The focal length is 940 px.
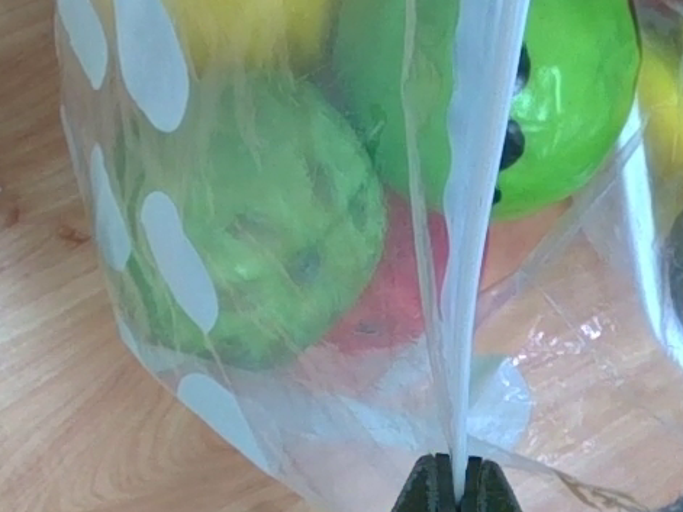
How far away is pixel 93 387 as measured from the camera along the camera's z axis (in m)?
0.349

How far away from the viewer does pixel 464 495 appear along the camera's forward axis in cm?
12.1

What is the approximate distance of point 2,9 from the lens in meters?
0.311

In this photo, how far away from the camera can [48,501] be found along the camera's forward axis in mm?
354

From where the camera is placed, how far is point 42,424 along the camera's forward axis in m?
0.347

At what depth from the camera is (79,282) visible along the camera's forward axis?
0.338 meters

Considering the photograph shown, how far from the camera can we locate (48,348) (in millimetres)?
341

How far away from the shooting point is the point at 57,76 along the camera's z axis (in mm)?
320

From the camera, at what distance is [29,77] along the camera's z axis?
1.042 feet
